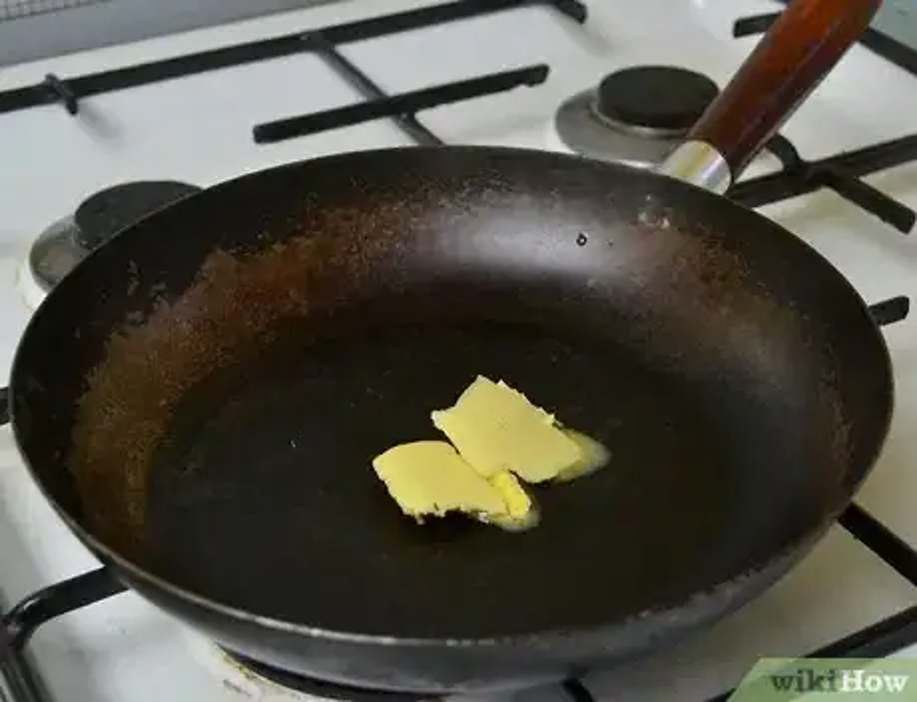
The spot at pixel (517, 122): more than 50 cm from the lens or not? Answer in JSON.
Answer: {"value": true}
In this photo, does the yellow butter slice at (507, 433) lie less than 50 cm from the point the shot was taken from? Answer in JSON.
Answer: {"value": false}
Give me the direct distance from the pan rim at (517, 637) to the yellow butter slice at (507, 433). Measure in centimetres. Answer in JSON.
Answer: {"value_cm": 14.8}
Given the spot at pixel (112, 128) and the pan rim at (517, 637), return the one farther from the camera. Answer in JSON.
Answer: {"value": "spot at pixel (112, 128)"}
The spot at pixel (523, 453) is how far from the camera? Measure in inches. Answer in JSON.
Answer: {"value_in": 29.2}
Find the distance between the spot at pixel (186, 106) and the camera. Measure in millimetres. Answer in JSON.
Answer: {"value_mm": 980}
